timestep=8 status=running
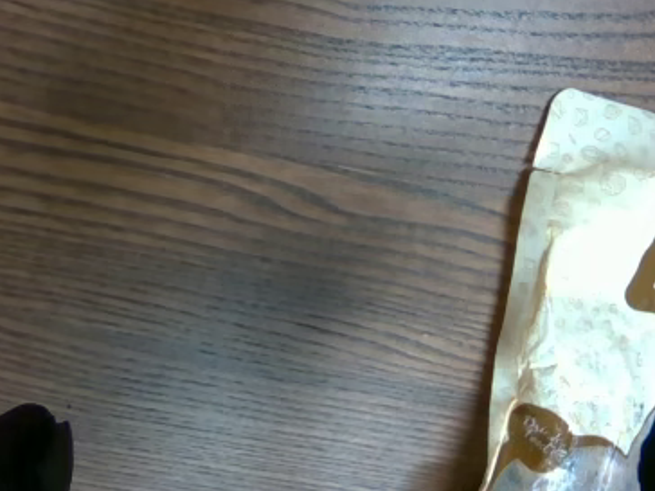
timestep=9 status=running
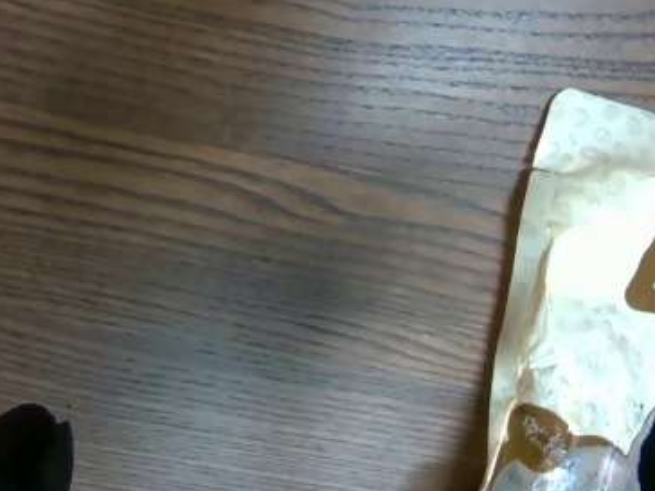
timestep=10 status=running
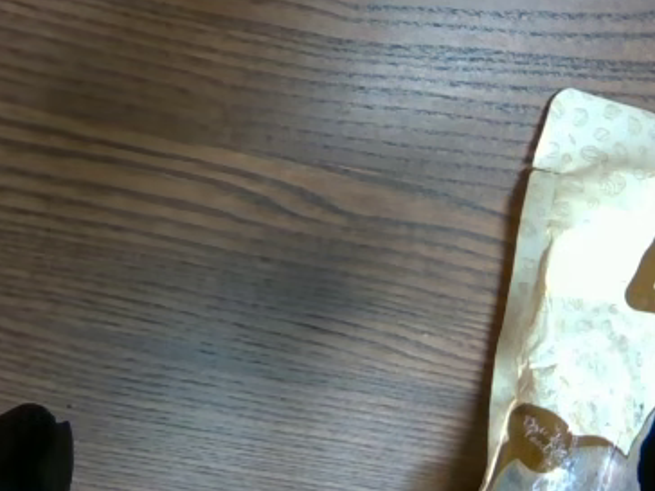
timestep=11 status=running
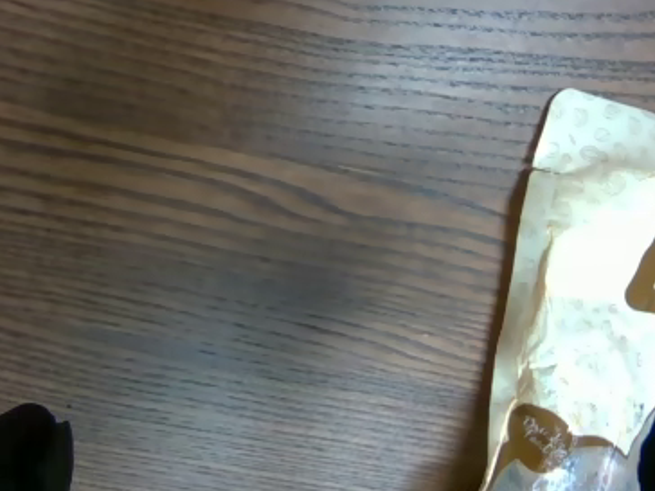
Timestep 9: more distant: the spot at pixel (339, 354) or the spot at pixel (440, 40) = spot at pixel (339, 354)
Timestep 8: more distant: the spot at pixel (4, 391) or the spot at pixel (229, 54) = spot at pixel (4, 391)
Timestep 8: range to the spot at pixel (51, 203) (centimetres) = 19.3
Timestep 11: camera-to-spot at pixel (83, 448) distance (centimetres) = 22.2
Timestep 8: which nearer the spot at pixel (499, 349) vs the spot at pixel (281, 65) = spot at pixel (281, 65)
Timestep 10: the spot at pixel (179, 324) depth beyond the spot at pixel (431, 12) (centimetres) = 3.0
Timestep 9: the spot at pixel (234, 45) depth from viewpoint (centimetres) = 17.9
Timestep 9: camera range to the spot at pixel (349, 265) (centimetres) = 20.2
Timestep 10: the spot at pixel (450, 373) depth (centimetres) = 21.5
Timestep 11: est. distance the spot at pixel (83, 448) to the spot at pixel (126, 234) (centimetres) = 8.7
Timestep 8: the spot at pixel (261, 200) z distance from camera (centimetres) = 19.4
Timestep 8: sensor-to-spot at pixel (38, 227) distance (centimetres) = 19.5
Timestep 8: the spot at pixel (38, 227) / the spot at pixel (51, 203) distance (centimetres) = 1.0
